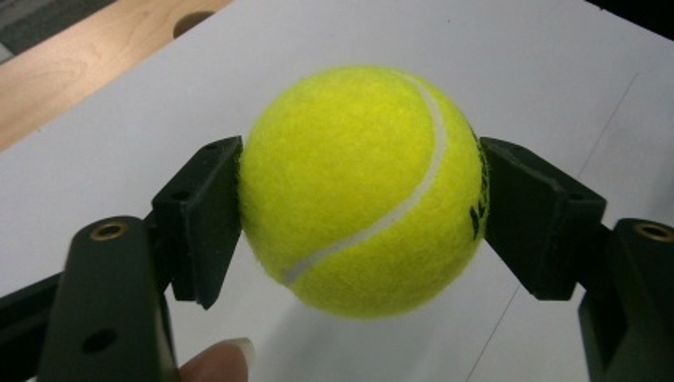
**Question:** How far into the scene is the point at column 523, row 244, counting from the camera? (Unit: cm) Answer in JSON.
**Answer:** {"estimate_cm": 8.8}

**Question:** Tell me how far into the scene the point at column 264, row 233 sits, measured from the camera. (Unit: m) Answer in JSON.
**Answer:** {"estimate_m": 0.091}

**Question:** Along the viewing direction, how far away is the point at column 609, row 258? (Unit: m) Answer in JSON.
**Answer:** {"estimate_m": 0.071}

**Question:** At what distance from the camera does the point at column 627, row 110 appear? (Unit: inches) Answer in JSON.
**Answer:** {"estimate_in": 10.5}

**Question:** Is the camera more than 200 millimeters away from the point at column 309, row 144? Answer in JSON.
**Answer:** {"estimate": false}

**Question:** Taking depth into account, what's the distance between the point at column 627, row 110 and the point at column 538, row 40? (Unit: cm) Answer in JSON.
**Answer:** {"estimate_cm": 9.0}

